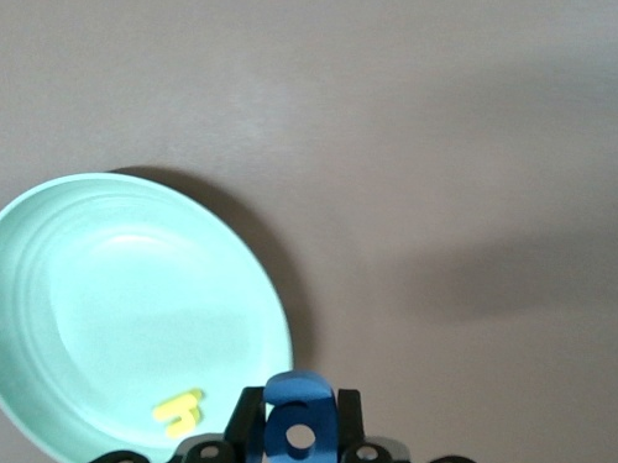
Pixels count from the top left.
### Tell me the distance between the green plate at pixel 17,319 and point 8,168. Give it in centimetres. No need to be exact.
Estimated: 9 cm.

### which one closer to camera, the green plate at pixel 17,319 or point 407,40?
I'd say point 407,40.

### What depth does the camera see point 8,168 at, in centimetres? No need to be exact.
The camera is 29 cm from point 8,168.

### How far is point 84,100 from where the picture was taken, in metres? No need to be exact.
Approximately 0.27 m.

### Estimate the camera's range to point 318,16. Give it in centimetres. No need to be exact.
The camera is 24 cm from point 318,16.

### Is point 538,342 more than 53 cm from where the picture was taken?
No.

